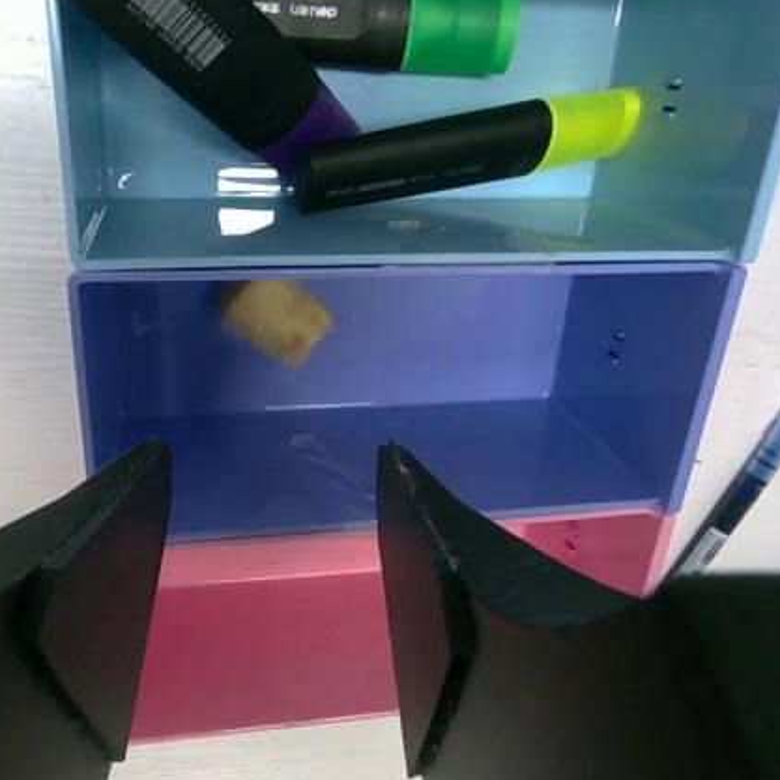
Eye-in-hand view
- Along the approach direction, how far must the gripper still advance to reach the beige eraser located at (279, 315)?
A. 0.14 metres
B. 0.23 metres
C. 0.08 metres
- C.
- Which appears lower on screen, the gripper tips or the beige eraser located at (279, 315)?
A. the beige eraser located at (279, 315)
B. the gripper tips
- B.
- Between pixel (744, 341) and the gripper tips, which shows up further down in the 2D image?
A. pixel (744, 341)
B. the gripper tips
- B.
